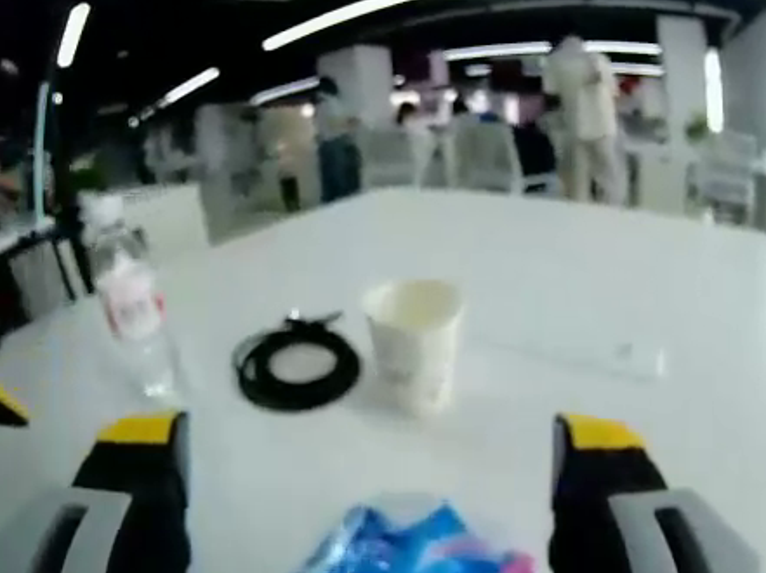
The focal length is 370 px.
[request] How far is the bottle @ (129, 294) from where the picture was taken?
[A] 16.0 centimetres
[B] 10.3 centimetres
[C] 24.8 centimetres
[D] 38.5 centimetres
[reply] C
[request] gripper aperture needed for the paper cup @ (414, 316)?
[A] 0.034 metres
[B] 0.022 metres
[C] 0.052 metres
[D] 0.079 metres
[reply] C
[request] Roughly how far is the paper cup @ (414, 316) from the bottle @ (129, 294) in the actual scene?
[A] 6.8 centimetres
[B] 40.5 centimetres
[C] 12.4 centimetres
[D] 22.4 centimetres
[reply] D
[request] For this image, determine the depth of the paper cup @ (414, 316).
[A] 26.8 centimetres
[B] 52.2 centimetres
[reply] A
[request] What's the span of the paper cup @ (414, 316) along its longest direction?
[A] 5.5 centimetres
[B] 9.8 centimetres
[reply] B
